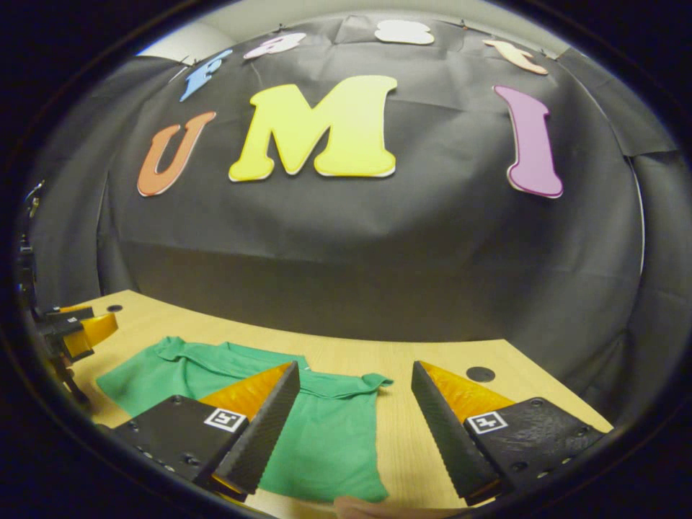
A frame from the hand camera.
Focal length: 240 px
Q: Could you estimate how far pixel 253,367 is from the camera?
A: 29.7cm
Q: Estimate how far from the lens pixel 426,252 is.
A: 38.3cm
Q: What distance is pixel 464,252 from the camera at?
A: 37.1cm
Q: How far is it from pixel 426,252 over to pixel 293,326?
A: 31.2cm
